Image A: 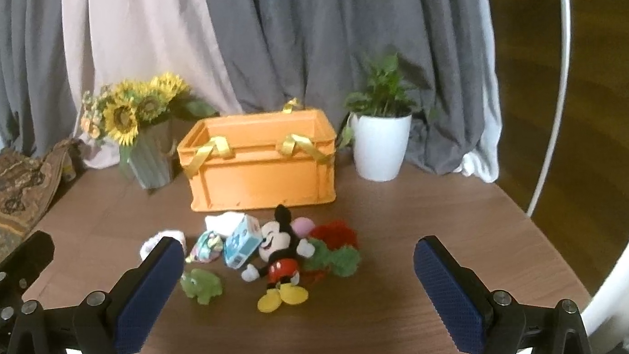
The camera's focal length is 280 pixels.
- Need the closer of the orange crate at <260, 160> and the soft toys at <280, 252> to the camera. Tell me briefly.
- The nearer one is the soft toys.
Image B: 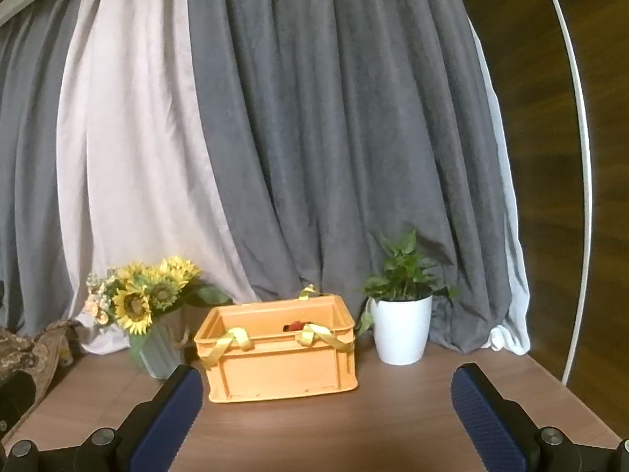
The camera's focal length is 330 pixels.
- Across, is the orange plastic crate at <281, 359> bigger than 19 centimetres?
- yes
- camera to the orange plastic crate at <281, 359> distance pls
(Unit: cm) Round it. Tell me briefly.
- The orange plastic crate at <281, 359> sits about 58 centimetres away.
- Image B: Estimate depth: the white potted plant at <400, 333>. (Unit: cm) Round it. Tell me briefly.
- It's 66 centimetres away.
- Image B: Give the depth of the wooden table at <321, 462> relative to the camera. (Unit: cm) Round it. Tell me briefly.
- It's 43 centimetres away.
